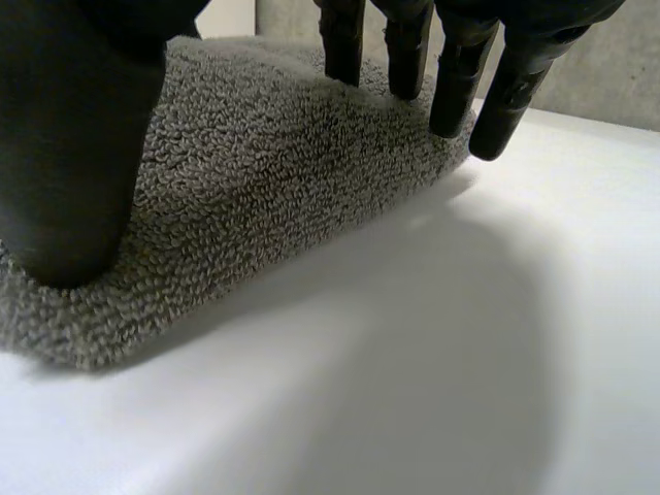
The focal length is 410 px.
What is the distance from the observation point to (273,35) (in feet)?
2.727

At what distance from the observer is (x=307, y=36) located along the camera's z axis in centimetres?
77.8

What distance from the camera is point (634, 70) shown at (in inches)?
19.17

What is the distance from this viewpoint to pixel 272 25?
0.824 metres

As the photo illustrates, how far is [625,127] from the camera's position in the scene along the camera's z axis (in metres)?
0.496

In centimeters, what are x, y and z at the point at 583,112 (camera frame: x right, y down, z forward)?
(33.9, -17.3, 53.2)

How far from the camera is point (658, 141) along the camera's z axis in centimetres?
45.5

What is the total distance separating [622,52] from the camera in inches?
19.23

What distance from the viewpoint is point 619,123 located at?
1.675 ft

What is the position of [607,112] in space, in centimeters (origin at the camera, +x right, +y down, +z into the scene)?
(36.1, -16.8, 51.6)

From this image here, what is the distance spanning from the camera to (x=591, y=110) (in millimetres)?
526
